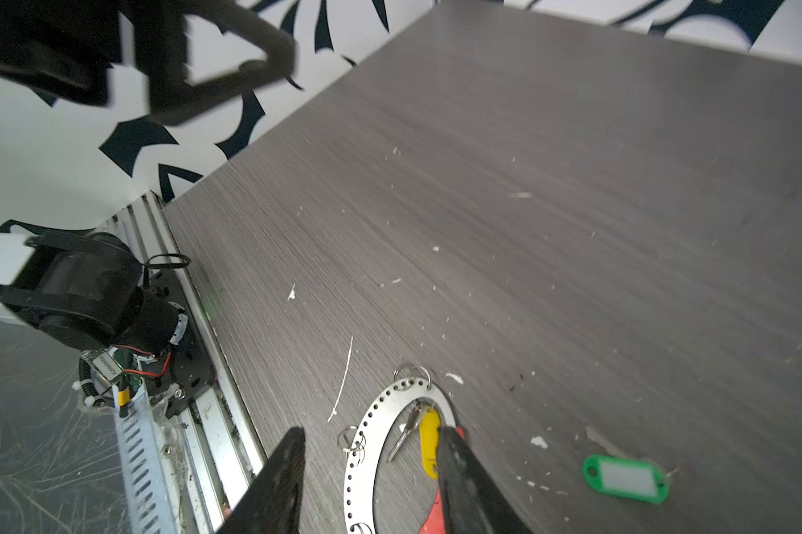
Operator: Give the coordinates of the yellow plastic tag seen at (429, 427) relative to where the fingertips meet when the gripper is closed, in centimetres, camera axes x right, y down, z forward.
Robot: (4.9, 7.6, 16.2)
Operator: how far away is the green-tagged key from the gripper's fingertips in x, y and z? use centimetres and camera axes x right, y down, z forward, measuring from the fingertips.
Robot: (17.6, 8.7, 11.7)
